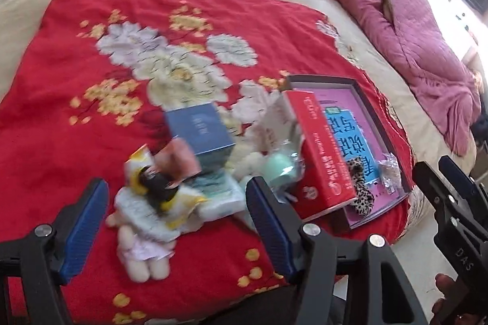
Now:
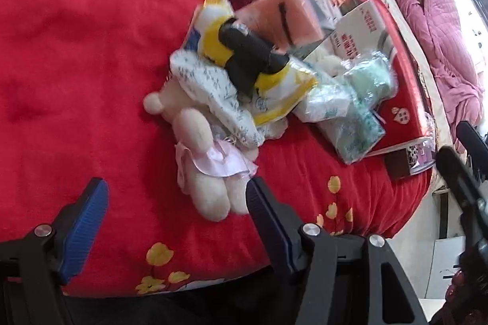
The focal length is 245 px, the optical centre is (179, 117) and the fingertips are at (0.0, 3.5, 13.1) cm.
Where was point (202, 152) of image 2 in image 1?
[129, 249]
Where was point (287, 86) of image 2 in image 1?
[178, 206]
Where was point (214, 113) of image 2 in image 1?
[136, 227]
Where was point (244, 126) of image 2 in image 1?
[155, 232]
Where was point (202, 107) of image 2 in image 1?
[131, 224]
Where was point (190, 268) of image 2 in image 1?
[144, 309]
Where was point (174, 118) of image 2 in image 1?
[118, 230]
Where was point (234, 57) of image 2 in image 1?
[150, 191]
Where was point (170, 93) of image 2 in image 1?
[117, 215]
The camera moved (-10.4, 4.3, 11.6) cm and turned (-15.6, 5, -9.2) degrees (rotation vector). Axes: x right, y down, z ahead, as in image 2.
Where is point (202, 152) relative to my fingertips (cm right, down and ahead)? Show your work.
In image 1: (129, 249)
Lens distortion: too large to triangulate
Estimated depth: about 13.2 cm
Right of the camera = (x - centre x) * depth / focal length = (202 - 179) * 13.2 / 245 = 1.2 cm
Down from the camera = (y - centre y) * depth / focal length = (152 - 117) * 13.2 / 245 = 1.9 cm
Offset = (right, down, depth) - fingertips = (1.2, 1.9, 13.2) - (0.0, 3.5, 13.1) = (1.2, -1.6, 0.1) cm
Is that point where the fingertips would close? maybe
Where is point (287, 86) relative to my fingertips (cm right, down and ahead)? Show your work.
In image 1: (178, 206)
Lens distortion: too large to triangulate
Estimated depth: about 14.8 cm
Right of the camera: about 7.1 cm
Down from the camera: about -2.0 cm
Offset = (right, down, depth) - fingertips = (7.1, -2.0, 14.8) - (0.0, 3.5, 13.1) = (7.1, -5.5, 1.7) cm
Is that point where the fingertips would close? no
